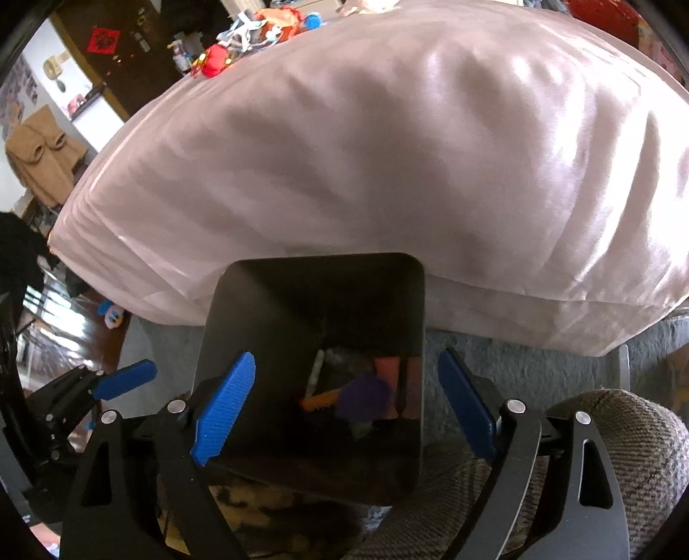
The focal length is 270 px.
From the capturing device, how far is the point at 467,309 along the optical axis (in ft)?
0.748

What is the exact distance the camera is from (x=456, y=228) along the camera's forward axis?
0.137m

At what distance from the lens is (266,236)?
0.193 metres

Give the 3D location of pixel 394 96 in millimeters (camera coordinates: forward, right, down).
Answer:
(79, 19, -69)

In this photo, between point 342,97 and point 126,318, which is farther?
point 126,318

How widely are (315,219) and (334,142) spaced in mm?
68

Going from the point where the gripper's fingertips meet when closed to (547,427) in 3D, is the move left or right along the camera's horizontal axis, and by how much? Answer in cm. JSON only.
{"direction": "right", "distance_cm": 6.6}

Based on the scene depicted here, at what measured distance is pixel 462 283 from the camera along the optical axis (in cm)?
19.5

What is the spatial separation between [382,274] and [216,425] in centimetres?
16.2

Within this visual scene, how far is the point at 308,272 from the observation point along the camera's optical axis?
223 mm

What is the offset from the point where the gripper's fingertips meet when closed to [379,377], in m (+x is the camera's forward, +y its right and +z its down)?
(0.043, 0.023, 0.027)

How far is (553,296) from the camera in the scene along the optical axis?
158 millimetres

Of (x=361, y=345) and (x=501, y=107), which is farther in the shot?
(x=361, y=345)

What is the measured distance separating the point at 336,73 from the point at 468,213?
92 mm

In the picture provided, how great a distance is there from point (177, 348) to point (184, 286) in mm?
344

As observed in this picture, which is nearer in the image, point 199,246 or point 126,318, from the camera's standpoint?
point 199,246

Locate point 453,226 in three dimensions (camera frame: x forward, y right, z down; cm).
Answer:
(13.7, 6.1, -3.2)

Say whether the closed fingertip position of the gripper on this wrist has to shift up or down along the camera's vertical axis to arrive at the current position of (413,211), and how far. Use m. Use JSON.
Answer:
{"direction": "up", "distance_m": 0.076}

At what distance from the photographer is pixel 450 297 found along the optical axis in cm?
22.4

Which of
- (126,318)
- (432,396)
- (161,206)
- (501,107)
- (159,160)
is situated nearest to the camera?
(501,107)

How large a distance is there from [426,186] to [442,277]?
103 millimetres

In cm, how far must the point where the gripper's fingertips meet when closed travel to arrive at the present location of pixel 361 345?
5.8

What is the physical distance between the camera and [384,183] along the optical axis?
0.400 feet

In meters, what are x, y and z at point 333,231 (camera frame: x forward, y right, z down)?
(0.178, -0.007, -0.036)

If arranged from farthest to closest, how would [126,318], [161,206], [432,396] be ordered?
[126,318] > [432,396] > [161,206]

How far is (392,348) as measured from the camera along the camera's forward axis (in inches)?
7.01

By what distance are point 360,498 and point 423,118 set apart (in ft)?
0.703
